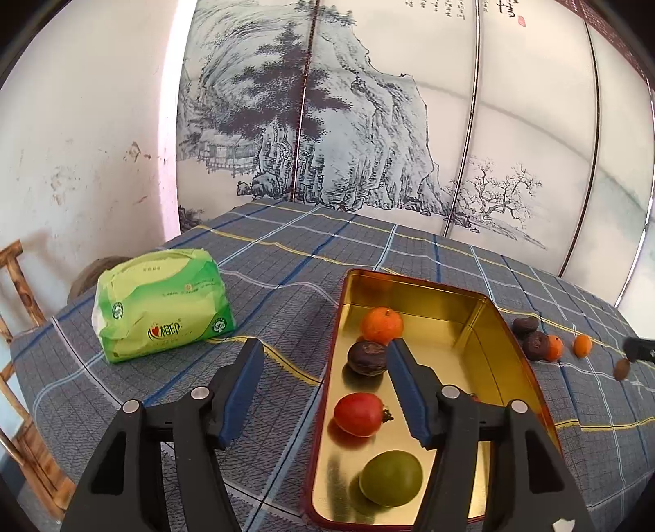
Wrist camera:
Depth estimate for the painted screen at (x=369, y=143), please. 63.8 centimeters, roughly.
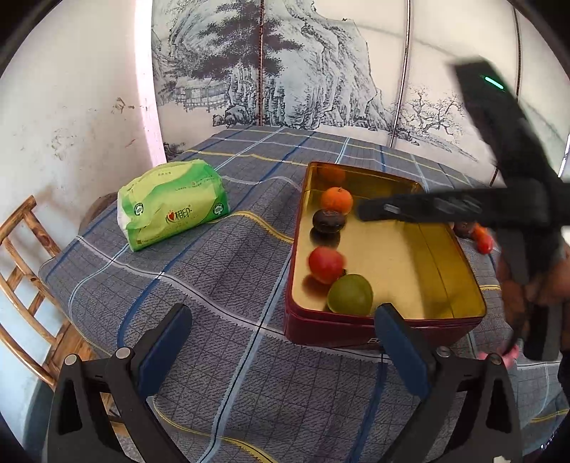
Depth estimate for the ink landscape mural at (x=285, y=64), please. 56.4 centimeters, roughly.
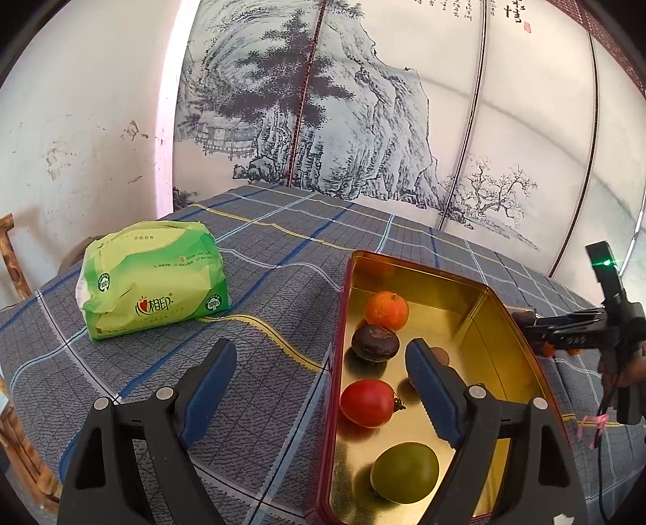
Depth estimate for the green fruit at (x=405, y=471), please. 8.9 centimeters, roughly.
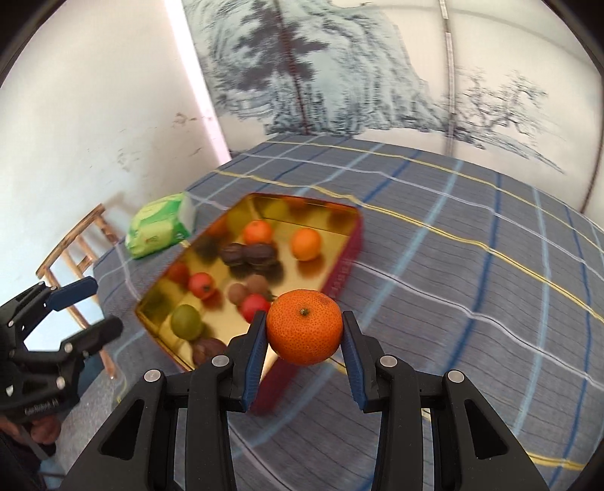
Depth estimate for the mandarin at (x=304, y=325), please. 10.0 centimeters, roughly.
